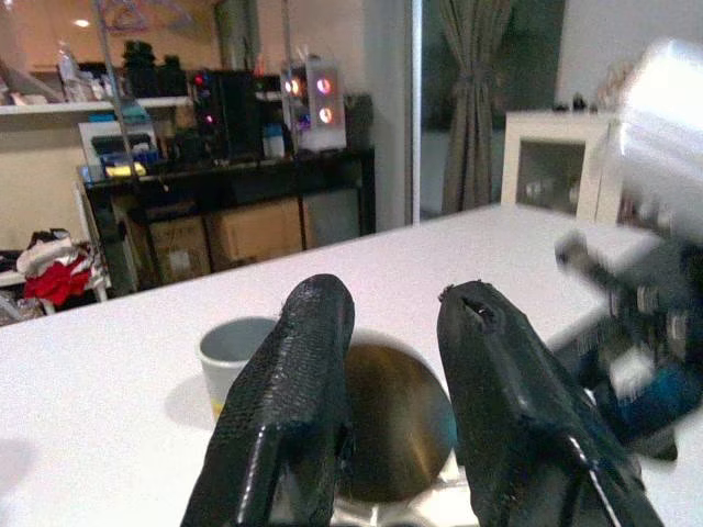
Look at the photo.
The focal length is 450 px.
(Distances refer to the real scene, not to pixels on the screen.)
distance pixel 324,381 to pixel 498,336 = 0.029 metres
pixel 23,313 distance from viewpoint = 1.284 metres
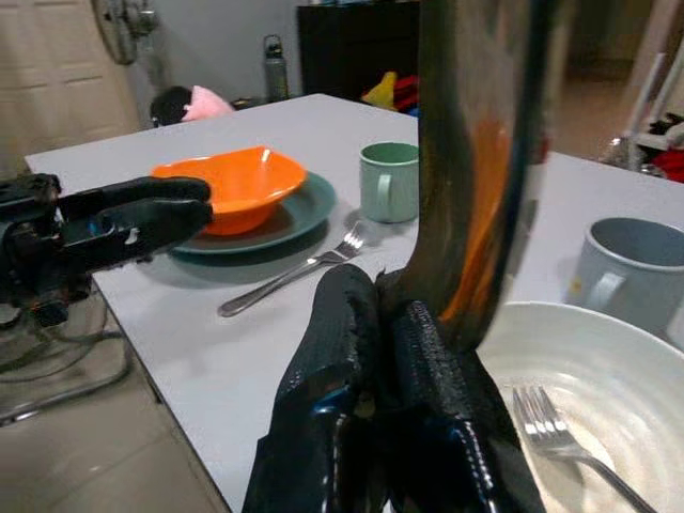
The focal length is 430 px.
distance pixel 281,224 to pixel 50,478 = 0.840 metres
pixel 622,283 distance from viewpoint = 0.304 metres
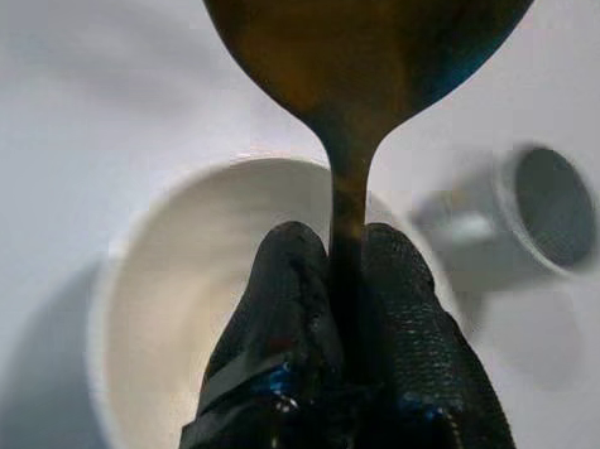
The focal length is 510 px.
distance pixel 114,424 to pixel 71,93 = 0.163 metres
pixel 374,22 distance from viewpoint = 0.090 metres
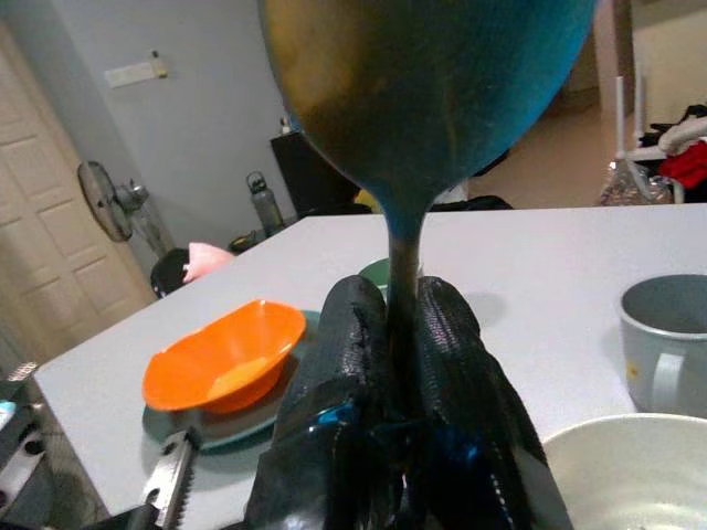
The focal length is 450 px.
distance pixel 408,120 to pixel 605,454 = 0.247 metres
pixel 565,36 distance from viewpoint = 0.072 metres
